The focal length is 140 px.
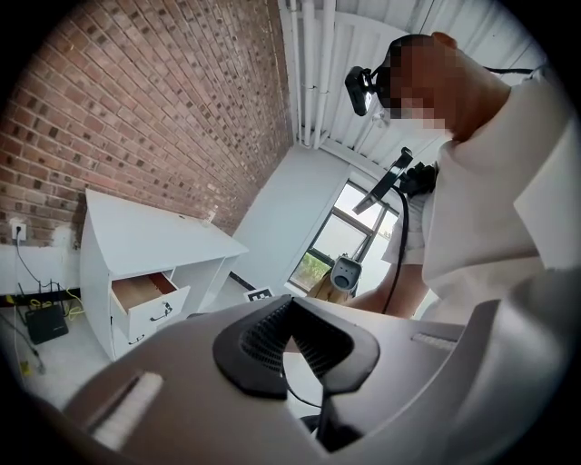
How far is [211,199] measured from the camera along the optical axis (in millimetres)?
1370

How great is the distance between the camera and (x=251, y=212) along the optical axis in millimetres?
2357

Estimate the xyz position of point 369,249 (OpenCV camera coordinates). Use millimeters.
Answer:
(1560, 376, 2468)

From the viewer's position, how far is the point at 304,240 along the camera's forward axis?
227.9cm

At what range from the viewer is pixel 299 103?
4.663ft

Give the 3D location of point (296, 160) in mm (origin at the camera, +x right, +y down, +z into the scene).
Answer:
(112, -1318, 2421)

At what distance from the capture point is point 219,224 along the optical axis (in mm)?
1778

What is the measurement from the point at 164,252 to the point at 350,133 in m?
2.75

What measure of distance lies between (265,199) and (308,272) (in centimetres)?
154.3

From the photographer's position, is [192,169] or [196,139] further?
[192,169]

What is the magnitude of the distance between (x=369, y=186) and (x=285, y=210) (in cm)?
175.1

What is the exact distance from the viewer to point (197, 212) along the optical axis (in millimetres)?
1271

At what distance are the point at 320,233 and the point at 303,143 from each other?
5.632 feet

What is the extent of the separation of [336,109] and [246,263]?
289.1cm

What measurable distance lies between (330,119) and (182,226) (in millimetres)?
2547

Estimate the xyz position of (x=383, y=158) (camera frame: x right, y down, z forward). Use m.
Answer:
(1.638, -1.265, 1.988)

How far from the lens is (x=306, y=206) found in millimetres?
2333

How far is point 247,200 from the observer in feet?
7.00

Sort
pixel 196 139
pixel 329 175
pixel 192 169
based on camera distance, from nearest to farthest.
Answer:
pixel 196 139, pixel 192 169, pixel 329 175

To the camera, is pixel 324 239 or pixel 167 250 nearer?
pixel 167 250

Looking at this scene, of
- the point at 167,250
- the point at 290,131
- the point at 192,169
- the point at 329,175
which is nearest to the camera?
the point at 167,250

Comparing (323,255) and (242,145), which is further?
(323,255)
